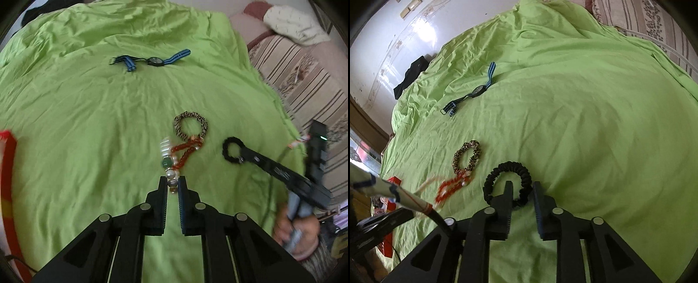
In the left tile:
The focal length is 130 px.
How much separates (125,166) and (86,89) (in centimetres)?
16.8

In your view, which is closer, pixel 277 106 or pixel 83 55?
pixel 83 55

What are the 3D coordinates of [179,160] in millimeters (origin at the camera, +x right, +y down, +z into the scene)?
(9, 20, 187)

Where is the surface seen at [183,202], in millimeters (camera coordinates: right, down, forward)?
(7, 37, 81)

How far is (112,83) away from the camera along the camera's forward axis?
222mm

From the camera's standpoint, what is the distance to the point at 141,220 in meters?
0.063

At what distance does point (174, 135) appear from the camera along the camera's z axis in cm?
20.7

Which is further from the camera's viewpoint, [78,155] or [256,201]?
[256,201]

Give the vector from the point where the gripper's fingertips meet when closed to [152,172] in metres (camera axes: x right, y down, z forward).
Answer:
(-0.026, -0.001, 0.036)

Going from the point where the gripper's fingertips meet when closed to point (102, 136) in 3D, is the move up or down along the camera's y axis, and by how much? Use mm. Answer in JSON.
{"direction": "up", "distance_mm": 46}

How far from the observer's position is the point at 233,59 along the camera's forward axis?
14.38 inches

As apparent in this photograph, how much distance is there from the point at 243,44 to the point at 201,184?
0.639 meters

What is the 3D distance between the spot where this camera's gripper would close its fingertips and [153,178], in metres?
0.041

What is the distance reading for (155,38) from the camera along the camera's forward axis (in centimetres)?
31.5

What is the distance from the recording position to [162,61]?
31.5cm

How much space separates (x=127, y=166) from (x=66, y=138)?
102 millimetres

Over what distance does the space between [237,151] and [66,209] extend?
0.276 meters

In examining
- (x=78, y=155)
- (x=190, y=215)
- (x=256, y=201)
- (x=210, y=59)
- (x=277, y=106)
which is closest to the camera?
(x=190, y=215)

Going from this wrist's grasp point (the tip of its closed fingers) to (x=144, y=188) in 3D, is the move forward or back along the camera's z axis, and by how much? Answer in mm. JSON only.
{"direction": "forward", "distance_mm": 23}

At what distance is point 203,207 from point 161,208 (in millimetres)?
25

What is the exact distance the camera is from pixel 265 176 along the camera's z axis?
212 mm

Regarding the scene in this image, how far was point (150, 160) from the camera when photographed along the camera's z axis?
0.174m

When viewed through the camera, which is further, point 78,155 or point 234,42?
point 234,42

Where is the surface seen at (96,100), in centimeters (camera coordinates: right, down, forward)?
(-13.1, -7.7, 19.1)

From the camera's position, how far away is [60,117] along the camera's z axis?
0.155 meters

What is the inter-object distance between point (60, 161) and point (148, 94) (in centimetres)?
18.7

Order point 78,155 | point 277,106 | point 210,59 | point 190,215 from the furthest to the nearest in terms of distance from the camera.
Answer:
point 277,106 > point 210,59 > point 78,155 > point 190,215
